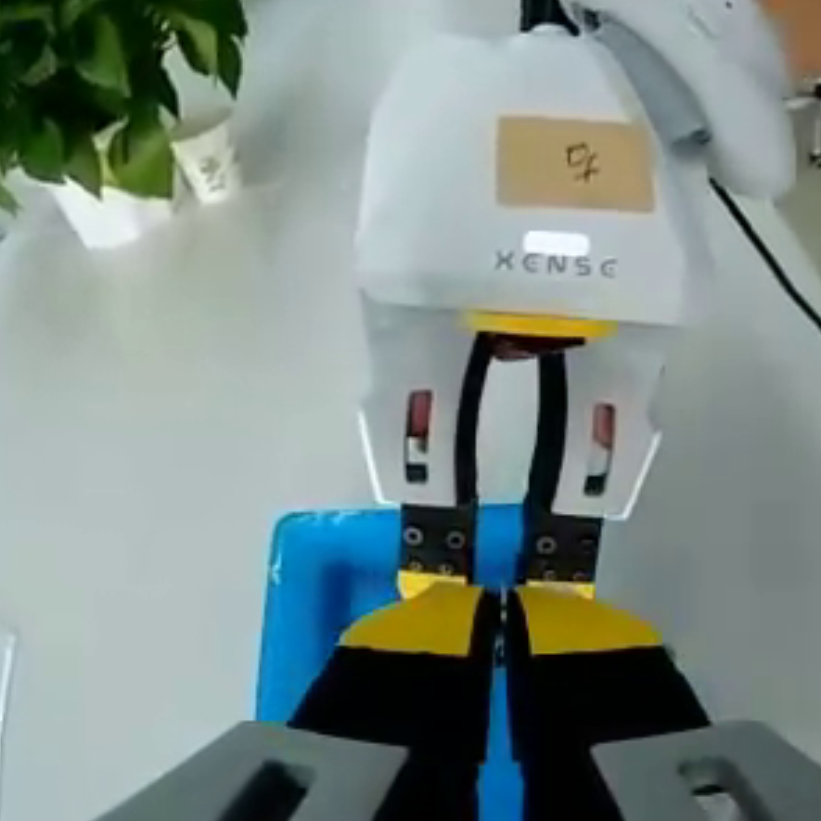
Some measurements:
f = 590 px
Q: closer one? the blue container located at column 332, row 563 / the tan sticker located at column 555, row 165
A: tan sticker
Q: How long is the tan sticker located at column 555, row 165 in actual size, in inches? Just the number.
A: 1.0
